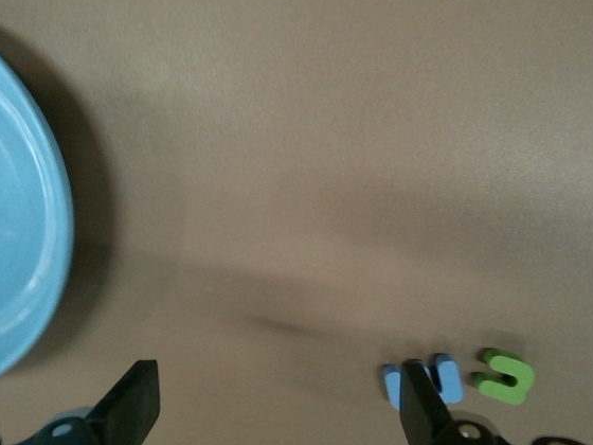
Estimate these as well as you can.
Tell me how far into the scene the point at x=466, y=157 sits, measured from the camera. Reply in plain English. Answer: Seen from the camera, the point at x=466, y=157 lies at a depth of 19cm.
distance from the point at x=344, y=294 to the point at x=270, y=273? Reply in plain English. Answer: Going straight from the point at x=344, y=294 to the point at x=270, y=273 covers 4cm.
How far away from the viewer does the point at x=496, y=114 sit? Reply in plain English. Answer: The estimated depth of the point at x=496, y=114 from the camera is 18cm.
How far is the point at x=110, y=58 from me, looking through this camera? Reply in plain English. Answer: The point at x=110, y=58 lies at roughly 20cm from the camera.
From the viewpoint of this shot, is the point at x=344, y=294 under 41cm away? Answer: yes
